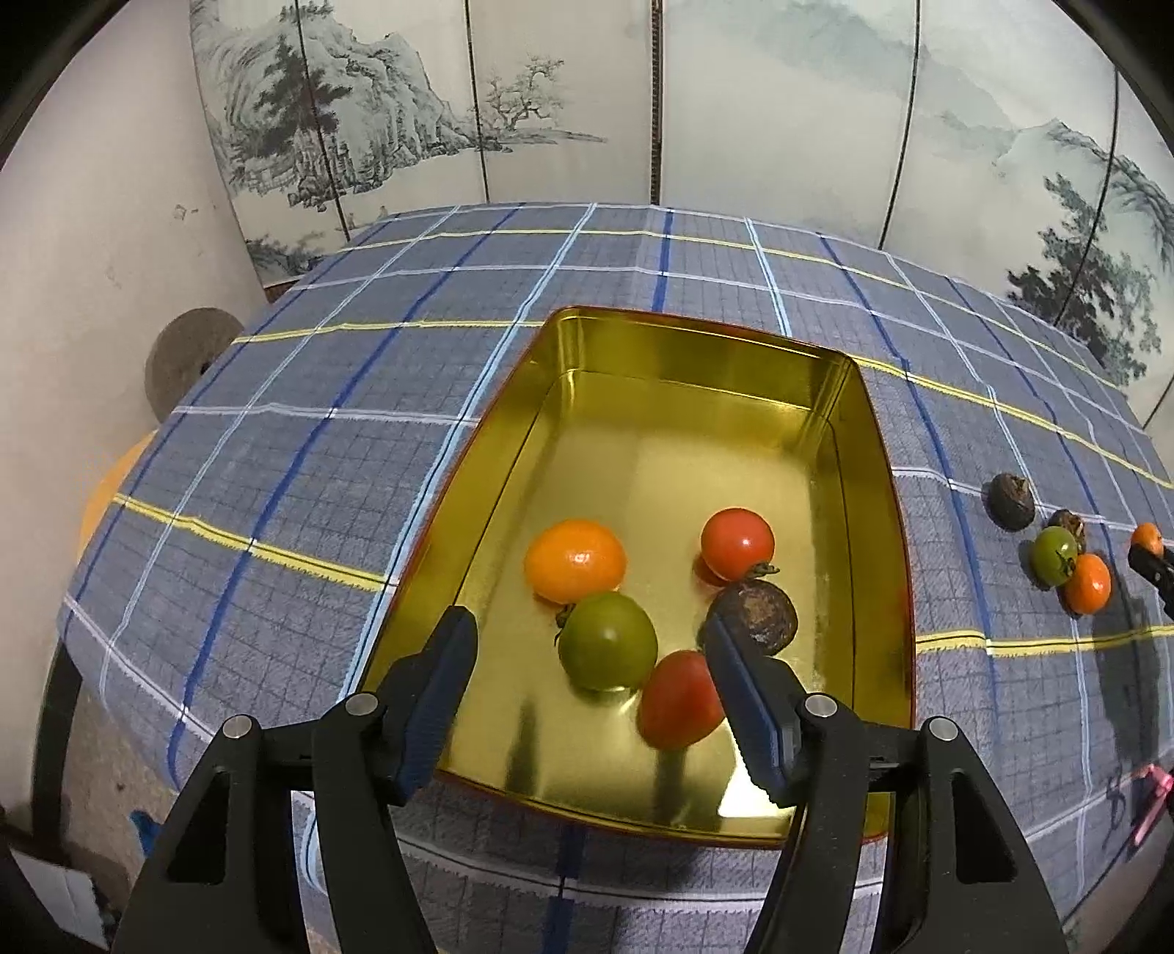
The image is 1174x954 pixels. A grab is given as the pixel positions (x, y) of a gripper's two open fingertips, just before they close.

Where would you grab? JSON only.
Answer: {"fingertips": [[599, 853], [619, 782]]}

